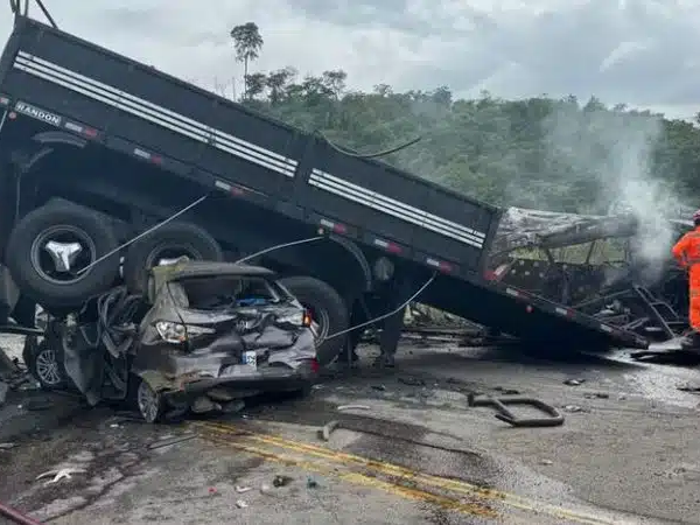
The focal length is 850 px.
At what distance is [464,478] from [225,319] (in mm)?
2637

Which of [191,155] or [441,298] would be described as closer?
[191,155]

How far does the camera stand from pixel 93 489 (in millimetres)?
5232

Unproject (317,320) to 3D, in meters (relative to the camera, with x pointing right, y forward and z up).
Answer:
(-0.37, 9.71, -0.66)

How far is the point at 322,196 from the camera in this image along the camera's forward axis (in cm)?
929

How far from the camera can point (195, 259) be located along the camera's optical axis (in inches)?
357

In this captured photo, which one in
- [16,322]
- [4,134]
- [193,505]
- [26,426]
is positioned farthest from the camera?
[16,322]

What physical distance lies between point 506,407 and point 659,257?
5.54 meters

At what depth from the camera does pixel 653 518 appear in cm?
446

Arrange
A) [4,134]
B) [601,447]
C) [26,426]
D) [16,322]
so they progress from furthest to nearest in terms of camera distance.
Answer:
[16,322] → [4,134] → [26,426] → [601,447]

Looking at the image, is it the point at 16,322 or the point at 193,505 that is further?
the point at 16,322

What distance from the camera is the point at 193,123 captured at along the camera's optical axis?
8799 millimetres

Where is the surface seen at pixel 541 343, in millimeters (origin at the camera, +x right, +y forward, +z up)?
(2637, 11813, -1115)

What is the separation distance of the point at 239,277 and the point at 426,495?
344 centimetres

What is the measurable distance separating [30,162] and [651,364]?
7744 mm

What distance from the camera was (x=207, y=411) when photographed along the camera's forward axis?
23.0 feet

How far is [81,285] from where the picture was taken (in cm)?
868

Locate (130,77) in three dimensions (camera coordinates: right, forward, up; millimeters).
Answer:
(-2238, 8590, 1882)

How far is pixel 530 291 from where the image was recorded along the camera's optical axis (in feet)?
38.2

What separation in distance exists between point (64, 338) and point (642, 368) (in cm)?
675

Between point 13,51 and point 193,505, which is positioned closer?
point 193,505

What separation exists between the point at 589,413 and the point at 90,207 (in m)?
5.58

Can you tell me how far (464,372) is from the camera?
10.1 meters
